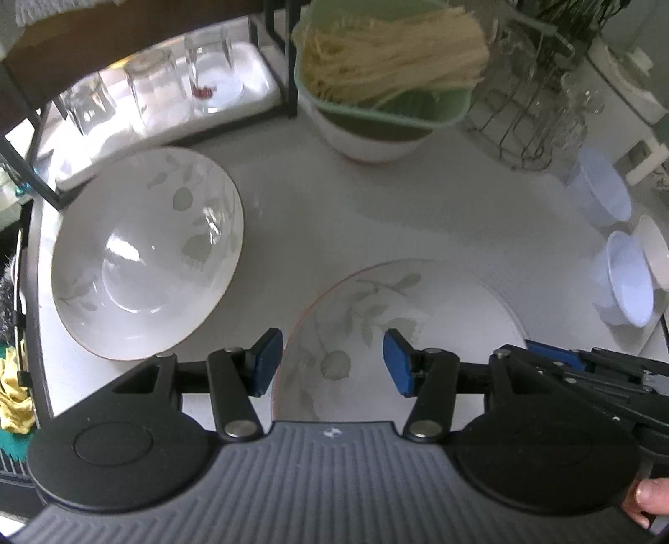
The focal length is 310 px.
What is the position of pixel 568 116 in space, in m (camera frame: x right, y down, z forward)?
(0.270, -0.169, 0.253)

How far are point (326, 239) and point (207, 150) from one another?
0.152m

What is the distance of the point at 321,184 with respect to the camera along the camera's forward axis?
0.280m

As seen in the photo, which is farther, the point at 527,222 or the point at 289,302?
the point at 527,222

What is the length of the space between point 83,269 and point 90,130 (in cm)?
17.2

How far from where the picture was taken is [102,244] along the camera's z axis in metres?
0.232

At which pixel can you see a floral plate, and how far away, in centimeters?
(422, 318), 22.0 centimeters

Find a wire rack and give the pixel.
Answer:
(527, 113)

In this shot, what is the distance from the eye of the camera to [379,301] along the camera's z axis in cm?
21.8

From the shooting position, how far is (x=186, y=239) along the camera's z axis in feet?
0.804

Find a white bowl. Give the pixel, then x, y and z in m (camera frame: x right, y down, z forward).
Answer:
(372, 142), at (0.030, -0.092, 0.225)

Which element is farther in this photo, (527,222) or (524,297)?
(527,222)

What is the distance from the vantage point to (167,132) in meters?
0.265

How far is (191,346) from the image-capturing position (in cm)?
21.5

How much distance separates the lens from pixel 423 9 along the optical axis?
19.6cm

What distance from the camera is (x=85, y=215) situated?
0.216 m

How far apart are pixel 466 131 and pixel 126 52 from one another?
0.389 metres

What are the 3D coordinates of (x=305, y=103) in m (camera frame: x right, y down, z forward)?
(-0.031, -0.178, 0.318)

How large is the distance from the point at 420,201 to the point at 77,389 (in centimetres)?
35.9

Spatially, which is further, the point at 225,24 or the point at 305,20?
the point at 225,24
